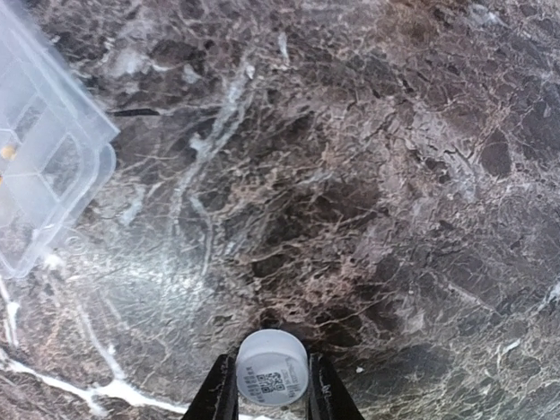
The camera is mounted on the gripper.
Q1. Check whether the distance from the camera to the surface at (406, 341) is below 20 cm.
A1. yes

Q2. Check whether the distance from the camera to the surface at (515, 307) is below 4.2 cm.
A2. no

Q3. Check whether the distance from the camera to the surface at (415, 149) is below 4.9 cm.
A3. no

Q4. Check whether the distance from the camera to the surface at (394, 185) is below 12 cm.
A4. yes

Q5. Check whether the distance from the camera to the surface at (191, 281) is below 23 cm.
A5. yes

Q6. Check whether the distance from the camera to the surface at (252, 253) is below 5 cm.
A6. no

